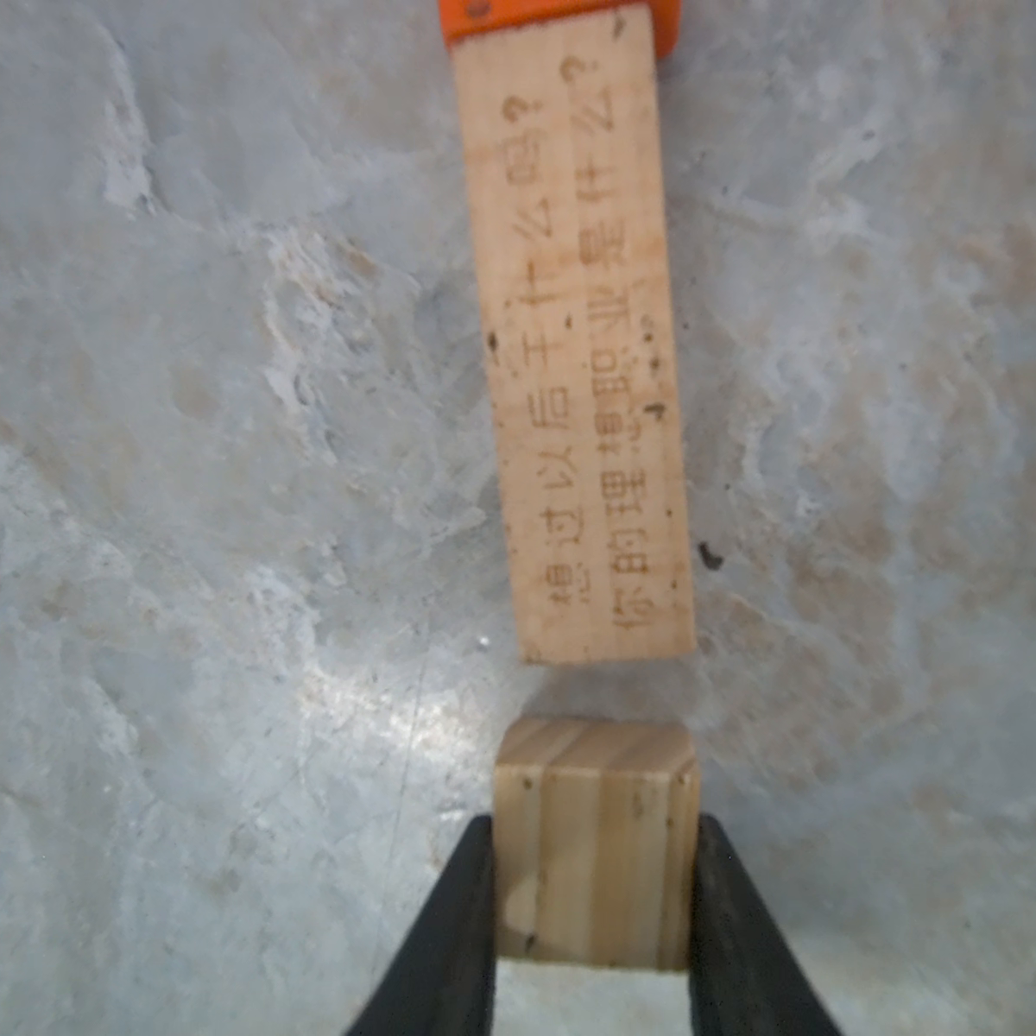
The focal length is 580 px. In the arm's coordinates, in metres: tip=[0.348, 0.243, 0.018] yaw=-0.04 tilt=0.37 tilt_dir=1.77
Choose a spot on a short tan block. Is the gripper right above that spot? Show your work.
Short tan block: at (593, 786)
Going straight down, the gripper lands at: (602, 848)
Error right in the image ≈ -0.001 m
Error up in the image ≈ 0.016 m
Image right, in the arm's axes = (cos(yaw), sin(yaw)) = (cos(-0.04), sin(-0.04)) = (0.999, -0.040)
Image up, in the arm's axes = (-sin(yaw), cos(yaw)) = (0.040, 0.999)
Move = error right * image right + error up * image up = -0.001 * (0.999, -0.040) + 0.016 * (0.040, 0.999) = (0.000, 0.016) m
Target = tip + move = (0.348, 0.243) + (0.000, 0.016) = (0.348, 0.259) m
Distance to move = sqrt(0.000^2 + 0.016^2) = 0.016 m
Lined up (within 0.02 m)? 0.016 < 0.02, so yes
